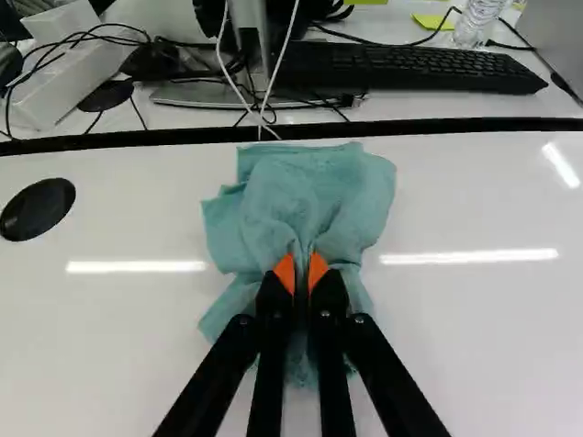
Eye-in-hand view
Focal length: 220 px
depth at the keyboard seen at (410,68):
33.7 centimetres
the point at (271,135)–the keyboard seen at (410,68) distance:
24.0 centimetres
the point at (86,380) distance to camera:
16.8 centimetres
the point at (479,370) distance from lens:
16.3 centimetres
